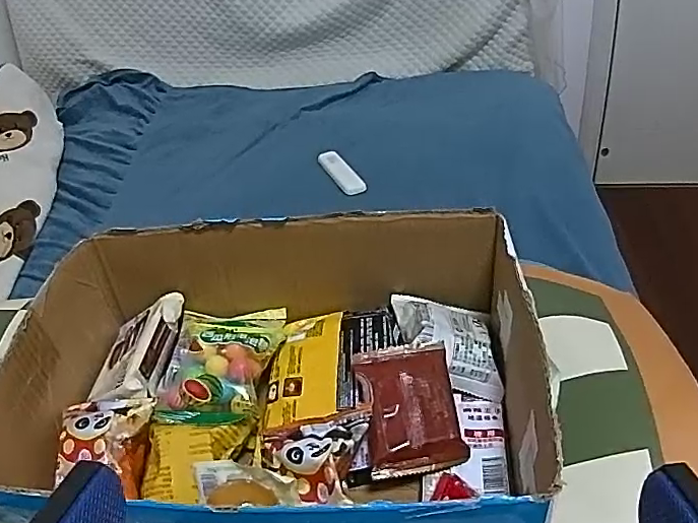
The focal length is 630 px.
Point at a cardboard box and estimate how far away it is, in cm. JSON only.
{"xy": [17, 361], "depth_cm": 35.4}
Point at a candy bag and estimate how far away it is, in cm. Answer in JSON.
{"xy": [215, 375], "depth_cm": 38.9}
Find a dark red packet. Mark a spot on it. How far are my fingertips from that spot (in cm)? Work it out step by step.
Where the fingertips would meet: at (389, 460), depth ≈ 12.9 cm
Dark red packet: at (408, 410), depth ≈ 37.0 cm
Ahead = object depth - fingertip depth = 37.0 - 12.9 = 24.1 cm
Right of the fingertips ≈ 1.3 cm
Down from the fingertips ≈ 3.7 cm
Straight-line distance = √(ahead² + right² + down²) = √(24.1² + 1.3² + 3.7²) = 24.4 cm
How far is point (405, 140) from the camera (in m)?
1.308
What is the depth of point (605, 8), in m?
1.515
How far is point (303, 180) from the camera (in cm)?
123.2
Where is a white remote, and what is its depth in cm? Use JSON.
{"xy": [342, 174], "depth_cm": 123.7}
